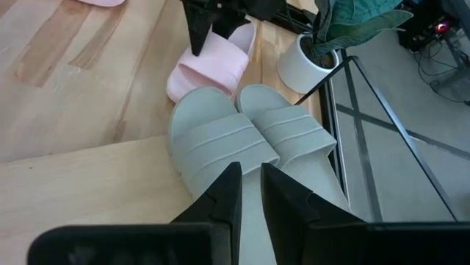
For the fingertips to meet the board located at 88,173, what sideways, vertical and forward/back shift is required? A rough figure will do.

left: 6 in; down: 3 in; forward: 5 in

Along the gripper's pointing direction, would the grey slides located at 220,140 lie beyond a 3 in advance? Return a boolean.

true

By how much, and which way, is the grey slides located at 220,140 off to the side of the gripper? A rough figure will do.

left: 1 in

